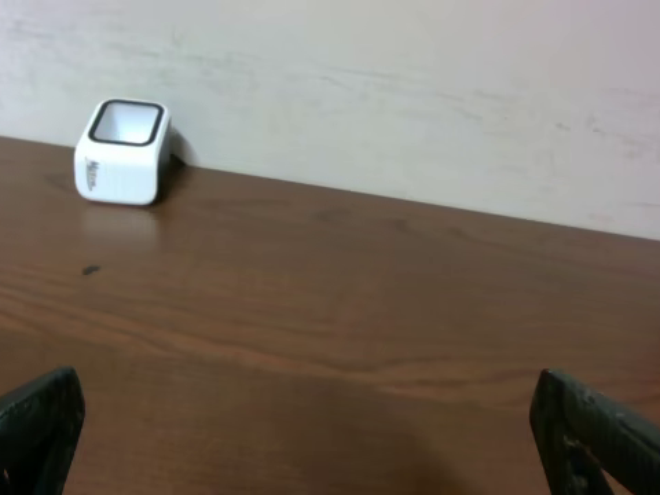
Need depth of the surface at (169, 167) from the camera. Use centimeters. 57.7
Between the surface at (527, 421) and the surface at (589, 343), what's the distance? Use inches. 5.2
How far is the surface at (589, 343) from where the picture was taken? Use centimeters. 40.6
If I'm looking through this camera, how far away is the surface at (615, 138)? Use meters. 0.551
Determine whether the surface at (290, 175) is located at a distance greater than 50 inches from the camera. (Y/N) N
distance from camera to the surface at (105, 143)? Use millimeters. 444
